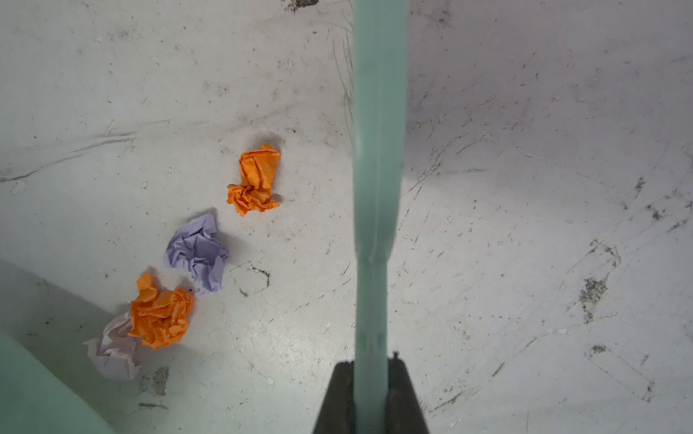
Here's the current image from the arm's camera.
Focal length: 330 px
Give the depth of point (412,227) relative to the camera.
20.3 cm
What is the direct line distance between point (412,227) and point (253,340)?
12.0 cm
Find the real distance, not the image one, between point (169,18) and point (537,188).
24.1 cm
